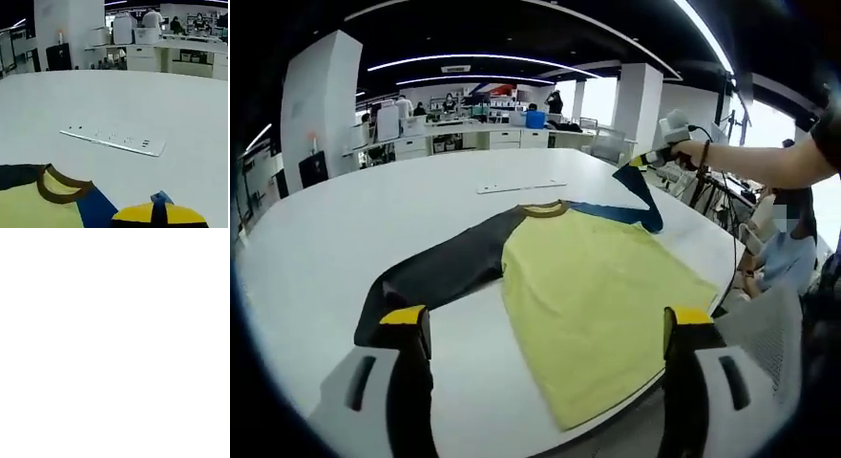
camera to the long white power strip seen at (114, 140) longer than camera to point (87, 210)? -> yes
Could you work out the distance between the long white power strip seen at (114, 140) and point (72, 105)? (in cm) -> 29.2 cm
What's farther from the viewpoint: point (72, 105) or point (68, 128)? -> point (72, 105)
